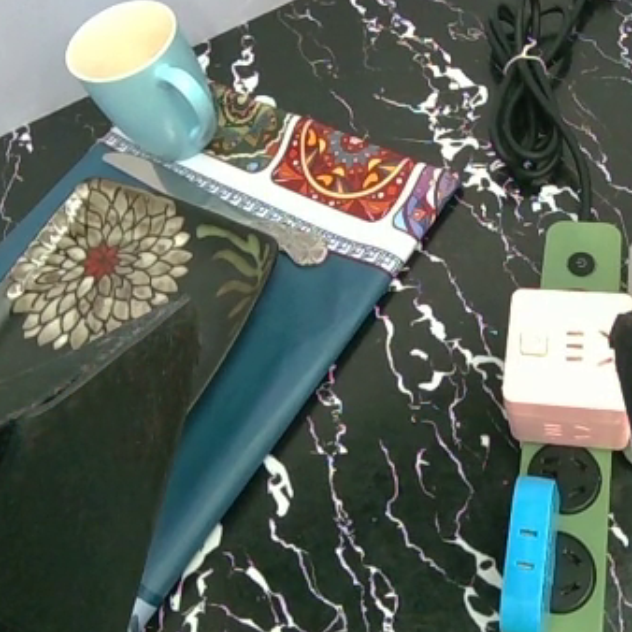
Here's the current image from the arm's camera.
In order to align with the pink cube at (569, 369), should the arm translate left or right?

For the pink cube at (569, 369), it's right.

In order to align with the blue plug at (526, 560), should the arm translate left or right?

For the blue plug at (526, 560), it's right.

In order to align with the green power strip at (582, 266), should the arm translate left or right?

For the green power strip at (582, 266), it's right.

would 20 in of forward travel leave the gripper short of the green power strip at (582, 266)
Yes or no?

no

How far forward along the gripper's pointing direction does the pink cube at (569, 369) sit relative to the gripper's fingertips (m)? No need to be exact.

The pink cube at (569, 369): 0.09 m.

